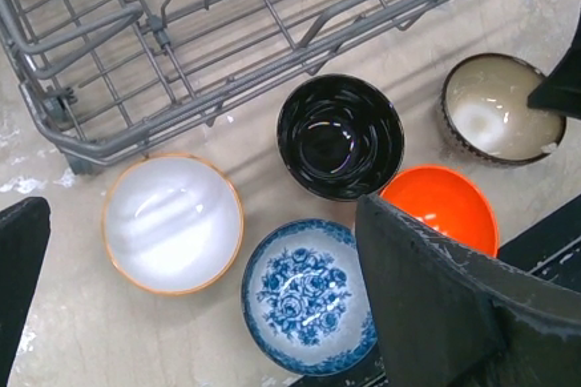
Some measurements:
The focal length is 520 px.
What lateral offset do the fingertips have to make up to be aligned with the glossy black bowl near (339,132)? Answer in a sentence. -> Compared with the fingertips, the glossy black bowl near (339,132) sits off to the side by 113 mm to the right.
Along the gripper's pointing direction, how far is the fingertip plane from the blue-and-white patterned bowl near (305,298)? Answer in a sentence. -> The forward distance from the fingertips along the tool axis to the blue-and-white patterned bowl near (305,298) is 107 mm.
Left or right: which way must the jaws travel to line up with the orange-red bowl near (434,194)? Answer in a sentence. -> The orange-red bowl near (434,194) is positioned to the gripper's right.
For alignment with the white bowl near (172,214), is a rightward move of the end effector required? -> No.
The blue-and-white patterned bowl near (305,298) is to the right of the end effector, true? -> Yes.
